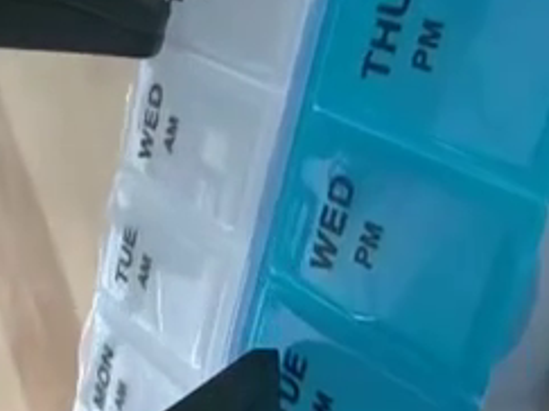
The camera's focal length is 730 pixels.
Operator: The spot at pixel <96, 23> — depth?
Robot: The photo places the spot at pixel <96, 23> at a depth of 14.5cm.
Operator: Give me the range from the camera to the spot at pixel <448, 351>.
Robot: The estimated depth of the spot at pixel <448, 351> from the camera is 10.3cm.
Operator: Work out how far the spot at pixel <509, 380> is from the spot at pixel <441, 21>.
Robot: From the spot at pixel <509, 380> to the spot at pixel <441, 21> it is 5.2cm.
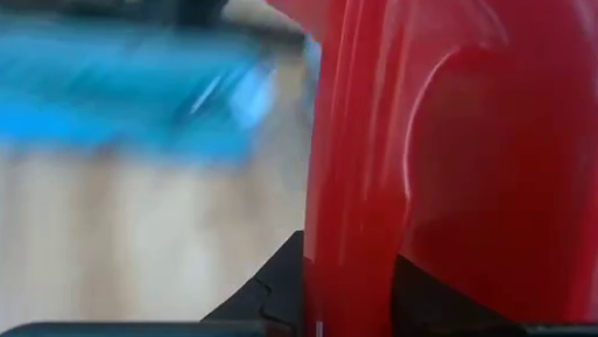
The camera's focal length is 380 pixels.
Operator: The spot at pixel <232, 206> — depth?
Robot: The photo places the spot at pixel <232, 206> at a depth of 41.3cm.
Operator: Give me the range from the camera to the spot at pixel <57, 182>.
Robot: The estimated depth of the spot at pixel <57, 182> from the camera is 36.3cm.
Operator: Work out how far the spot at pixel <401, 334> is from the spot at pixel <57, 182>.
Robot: From the spot at pixel <401, 334> to the spot at pixel <57, 182> it is 39.2cm.
